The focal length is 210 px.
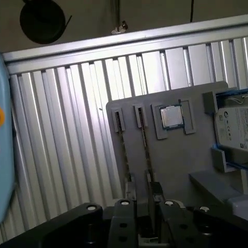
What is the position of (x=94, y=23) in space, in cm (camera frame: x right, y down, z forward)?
(-16.2, -54.6, 111.7)

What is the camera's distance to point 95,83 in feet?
1.11

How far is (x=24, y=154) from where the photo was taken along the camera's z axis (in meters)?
0.34

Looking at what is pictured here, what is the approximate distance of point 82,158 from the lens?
0.34 metres

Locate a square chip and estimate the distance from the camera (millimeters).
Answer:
(171,116), 325 millimeters

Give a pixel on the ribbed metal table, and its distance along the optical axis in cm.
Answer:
[63, 129], 33.9 cm

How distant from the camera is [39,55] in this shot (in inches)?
12.96

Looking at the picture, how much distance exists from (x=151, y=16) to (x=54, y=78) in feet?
3.13

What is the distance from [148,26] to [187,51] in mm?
859

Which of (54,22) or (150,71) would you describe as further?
(54,22)

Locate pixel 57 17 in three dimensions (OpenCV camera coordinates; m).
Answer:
(-0.359, -0.573, 1.096)

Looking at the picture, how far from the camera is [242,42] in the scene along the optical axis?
1.126 feet

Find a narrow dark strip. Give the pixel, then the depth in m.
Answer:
(146, 150), 0.335 m

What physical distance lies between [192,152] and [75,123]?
0.659 ft

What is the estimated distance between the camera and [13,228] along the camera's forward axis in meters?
0.34

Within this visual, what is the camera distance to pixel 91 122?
0.34m

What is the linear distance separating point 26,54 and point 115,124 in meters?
0.18

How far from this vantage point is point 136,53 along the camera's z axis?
33.7 cm

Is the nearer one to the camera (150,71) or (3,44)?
(150,71)
